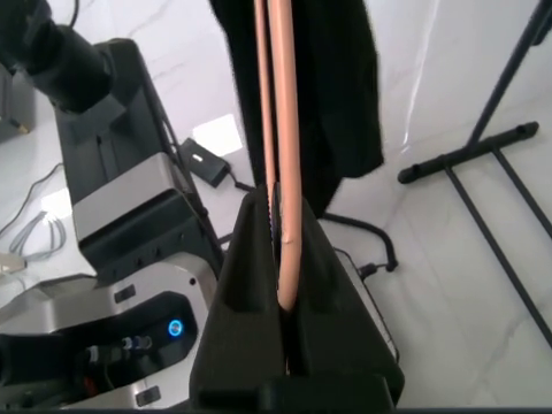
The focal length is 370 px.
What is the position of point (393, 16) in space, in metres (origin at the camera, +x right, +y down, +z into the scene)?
(0.432, -0.702, 1.398)

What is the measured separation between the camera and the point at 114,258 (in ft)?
1.412

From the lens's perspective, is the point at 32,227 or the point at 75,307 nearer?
the point at 75,307

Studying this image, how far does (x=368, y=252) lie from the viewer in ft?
3.754

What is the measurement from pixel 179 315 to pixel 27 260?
1.321 meters

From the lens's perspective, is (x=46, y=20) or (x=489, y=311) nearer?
(x=46, y=20)

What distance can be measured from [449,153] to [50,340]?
1177 millimetres

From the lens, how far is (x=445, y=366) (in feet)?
3.321

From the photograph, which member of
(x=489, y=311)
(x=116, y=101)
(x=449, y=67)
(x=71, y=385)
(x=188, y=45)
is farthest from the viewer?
(x=188, y=45)

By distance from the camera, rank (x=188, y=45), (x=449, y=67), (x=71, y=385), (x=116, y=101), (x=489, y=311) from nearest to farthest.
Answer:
(x=71, y=385) < (x=116, y=101) < (x=489, y=311) < (x=449, y=67) < (x=188, y=45)

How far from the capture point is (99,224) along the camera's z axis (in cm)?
42.0

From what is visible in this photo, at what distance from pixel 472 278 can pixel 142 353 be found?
0.972m

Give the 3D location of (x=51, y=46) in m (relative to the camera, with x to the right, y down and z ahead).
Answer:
(-0.258, -0.185, 0.401)

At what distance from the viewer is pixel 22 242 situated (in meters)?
1.401

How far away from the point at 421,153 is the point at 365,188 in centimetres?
20.6

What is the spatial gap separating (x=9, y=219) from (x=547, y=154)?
1.947 meters

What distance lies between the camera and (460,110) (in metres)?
1.231

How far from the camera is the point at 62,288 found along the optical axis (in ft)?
1.341

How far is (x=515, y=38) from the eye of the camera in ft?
4.146

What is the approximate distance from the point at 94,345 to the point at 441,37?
142.5 cm

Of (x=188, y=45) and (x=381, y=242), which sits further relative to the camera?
(x=188, y=45)

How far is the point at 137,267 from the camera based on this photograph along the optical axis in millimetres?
420

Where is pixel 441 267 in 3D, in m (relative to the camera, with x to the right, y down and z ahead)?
(0.467, 0.171, 1.096)
